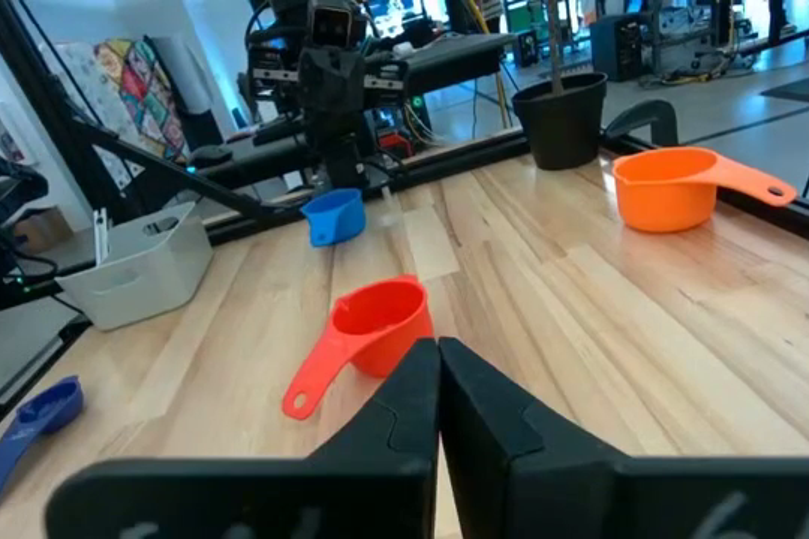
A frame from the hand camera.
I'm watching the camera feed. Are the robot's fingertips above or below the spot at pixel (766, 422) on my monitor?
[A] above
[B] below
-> A
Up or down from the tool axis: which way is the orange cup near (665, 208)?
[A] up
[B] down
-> B
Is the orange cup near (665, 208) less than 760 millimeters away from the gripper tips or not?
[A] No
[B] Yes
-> B
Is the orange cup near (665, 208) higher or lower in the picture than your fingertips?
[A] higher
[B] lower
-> A
